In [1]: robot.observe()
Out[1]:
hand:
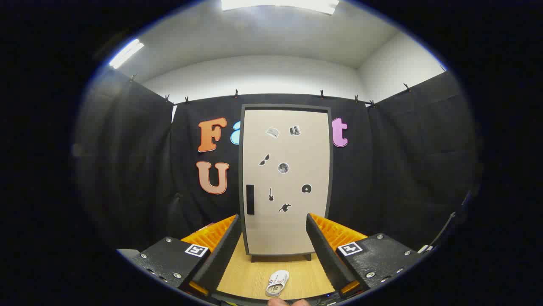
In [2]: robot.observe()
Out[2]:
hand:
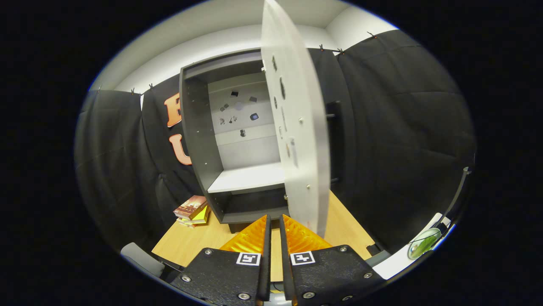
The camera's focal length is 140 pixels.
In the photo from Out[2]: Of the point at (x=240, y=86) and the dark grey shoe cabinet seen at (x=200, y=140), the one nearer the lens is the dark grey shoe cabinet seen at (x=200, y=140).
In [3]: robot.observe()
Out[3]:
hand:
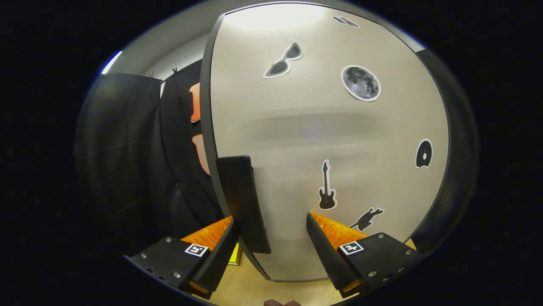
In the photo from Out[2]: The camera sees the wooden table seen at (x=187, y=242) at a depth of 20 inches.
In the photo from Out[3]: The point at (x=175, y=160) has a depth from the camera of 34 inches.
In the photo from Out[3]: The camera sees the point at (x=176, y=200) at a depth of 32 inches.
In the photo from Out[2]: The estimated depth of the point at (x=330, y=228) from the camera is 21 inches.
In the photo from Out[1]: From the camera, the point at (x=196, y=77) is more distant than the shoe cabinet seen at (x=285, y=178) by 32 inches.
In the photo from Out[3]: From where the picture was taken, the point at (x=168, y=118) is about 32 inches away.
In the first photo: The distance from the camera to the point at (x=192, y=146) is 43 inches.
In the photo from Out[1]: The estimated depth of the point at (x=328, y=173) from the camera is 21 inches.
